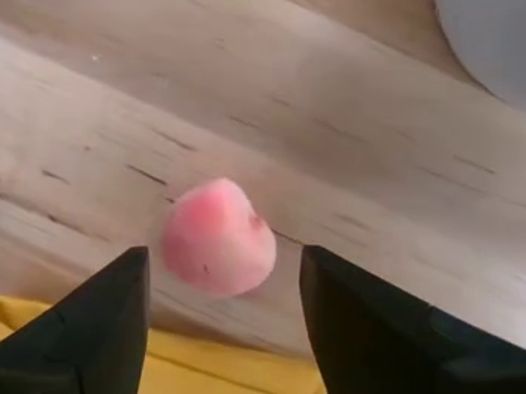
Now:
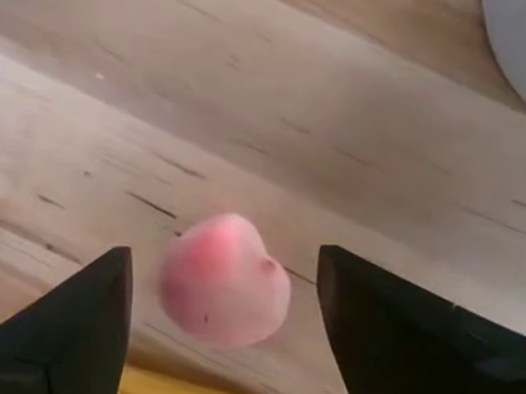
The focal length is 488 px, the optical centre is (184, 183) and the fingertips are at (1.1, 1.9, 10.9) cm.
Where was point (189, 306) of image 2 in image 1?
[188, 260]
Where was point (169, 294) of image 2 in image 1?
[168, 251]
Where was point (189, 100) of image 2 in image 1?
[181, 79]
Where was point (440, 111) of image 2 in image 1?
[400, 83]
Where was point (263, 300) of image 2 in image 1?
[254, 252]
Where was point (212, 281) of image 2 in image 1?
[208, 238]
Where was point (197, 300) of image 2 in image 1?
[197, 256]
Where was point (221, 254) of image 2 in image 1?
[215, 216]
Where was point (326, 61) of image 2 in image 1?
[303, 42]
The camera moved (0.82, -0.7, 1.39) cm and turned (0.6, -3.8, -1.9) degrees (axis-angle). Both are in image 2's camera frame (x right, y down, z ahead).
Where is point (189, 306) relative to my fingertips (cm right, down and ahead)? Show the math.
Same point in image 1: (188, 260)
Lens distortion: small
Without the rotation = (188, 260) rotated by (-0.6, 3.8, 1.9) degrees = (218, 266)
Disparity in y = 266 - 306 = -40 px
Pixels from centre = 266 - 183 = 83 px
Depth = (focal length · move down - pixels from centre · move ahead) / disparity = (488 · (-0.7) - 83 · 1.39) / (-40) = (-341.6 - 115.37) / (-40) = -456.97 / (-40) = 11.4 cm
Right of the camera = (x - centre x) · depth / focal length = (189 - 184) · 11.4 / 488 = 0.1 cm
Down from the camera = (y - centre y) · depth / focal length = (306 - 183) · 11.4 / 488 = 2.9 cm
Offset = (right, down, depth) - fingertips = (0.1, 2.9, 11.4) - (1.1, 1.9, 10.9) = (-1.0, 1.0, 0.5) cm
Would closing now pinch that exact spot? maybe
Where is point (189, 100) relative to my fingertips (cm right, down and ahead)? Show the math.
Same point in image 1: (181, 79)
Lens distortion: small
Without the rotation = (181, 79) rotated by (-0.6, 3.8, 1.9) degrees = (217, 85)
Disparity in x = 217 - 189 = 28 px
Pixels from centre = 217 - 184 = 33 px
Depth = (focal length · move right - pixels from centre · move ahead) / disparity = (488 · 0.82 - 33 · 1.39) / 28 = (400.16 - 45.87) / 28 = 354.29 / 28 = 12.7 cm
Right of the camera = (x - centre x) · depth / focal length = (189 - 184) · 12.7 / 488 = 0.1 cm
Down from the camera = (y - centre y) · depth / focal length = (100 - 183) · 12.7 / 488 = -2.2 cm
Offset = (right, down, depth) - fingertips = (0.1, -2.2, 12.7) - (1.1, 1.9, 10.9) = (-1.0, -4.1, 1.8) cm
Would closing now pinch that exact spot? no
